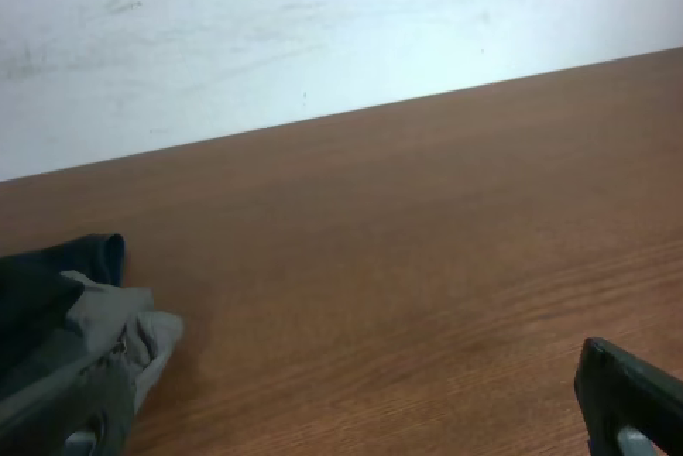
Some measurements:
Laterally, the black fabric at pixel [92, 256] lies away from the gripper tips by 216 millimetres to the left.
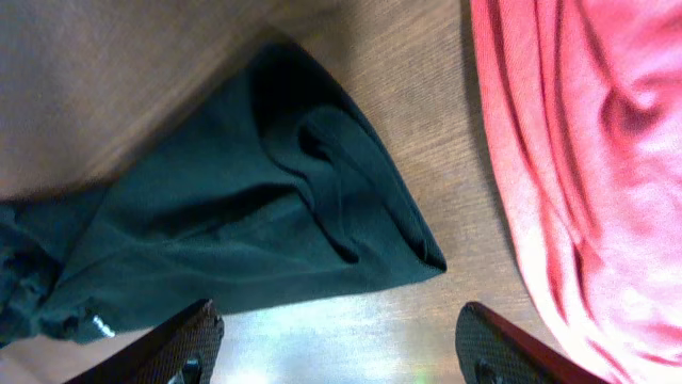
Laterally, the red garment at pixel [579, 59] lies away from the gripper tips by 79 millimetres to the right.
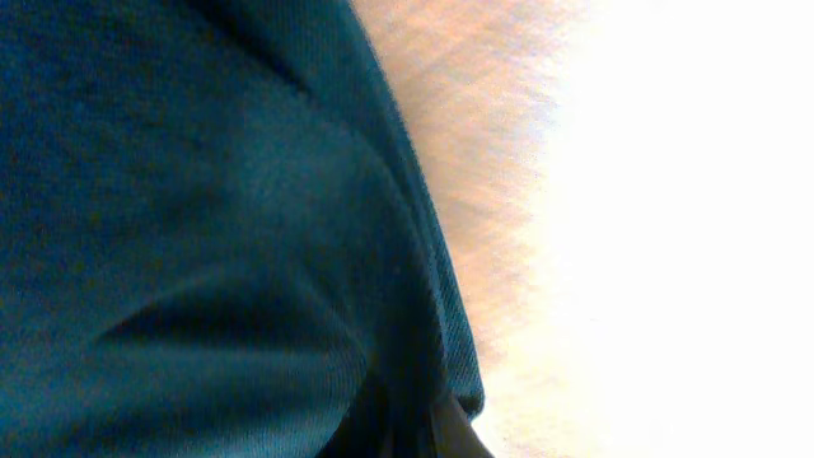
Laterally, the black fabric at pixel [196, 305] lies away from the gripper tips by 62 millimetres to the left.
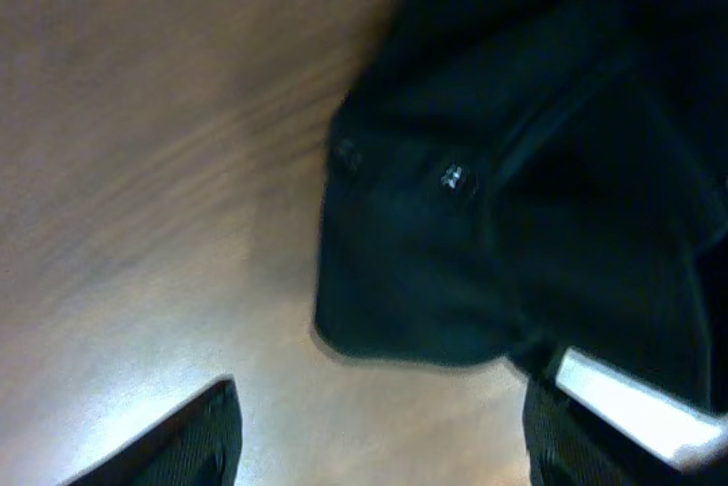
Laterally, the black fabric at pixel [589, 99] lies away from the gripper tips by 88 millimetres to the right.
